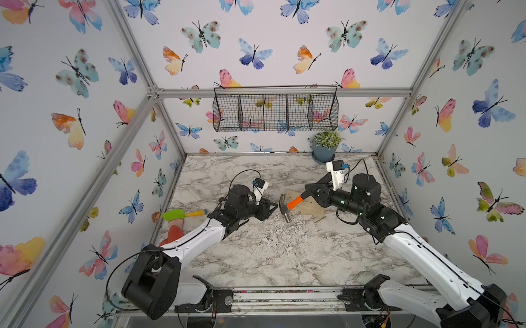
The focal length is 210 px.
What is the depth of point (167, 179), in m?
1.114
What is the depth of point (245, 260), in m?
0.852
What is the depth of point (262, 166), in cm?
117.6
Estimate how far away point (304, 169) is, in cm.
116.6
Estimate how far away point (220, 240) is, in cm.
59.8
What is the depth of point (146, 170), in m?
0.935
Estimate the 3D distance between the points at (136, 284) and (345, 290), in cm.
69.3
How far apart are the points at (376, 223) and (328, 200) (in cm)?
14.7
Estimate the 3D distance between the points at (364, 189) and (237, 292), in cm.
60.5
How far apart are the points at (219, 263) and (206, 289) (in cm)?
20.1
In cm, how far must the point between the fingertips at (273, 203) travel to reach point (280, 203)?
5.9
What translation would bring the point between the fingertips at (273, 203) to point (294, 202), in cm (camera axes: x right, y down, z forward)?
7.2, -1.5, -9.4
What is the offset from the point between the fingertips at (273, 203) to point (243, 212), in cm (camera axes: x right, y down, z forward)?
-10.5, 1.2, -13.3
